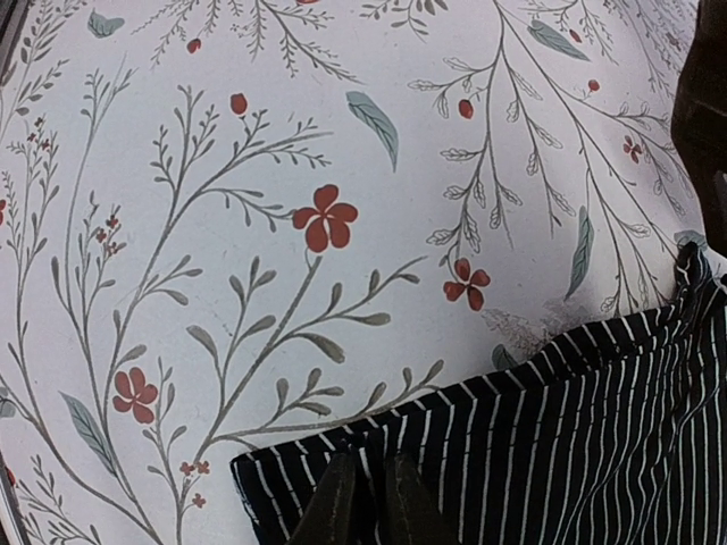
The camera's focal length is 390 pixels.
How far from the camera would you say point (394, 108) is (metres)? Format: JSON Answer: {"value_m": 0.121}
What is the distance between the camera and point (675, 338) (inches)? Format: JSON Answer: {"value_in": 4.4}
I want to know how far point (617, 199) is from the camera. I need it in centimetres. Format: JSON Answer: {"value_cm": 12.7}
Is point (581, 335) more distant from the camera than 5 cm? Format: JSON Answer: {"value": true}
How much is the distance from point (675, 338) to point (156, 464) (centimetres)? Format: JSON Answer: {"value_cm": 18.1}
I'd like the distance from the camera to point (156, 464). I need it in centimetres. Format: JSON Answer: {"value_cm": 9.1}
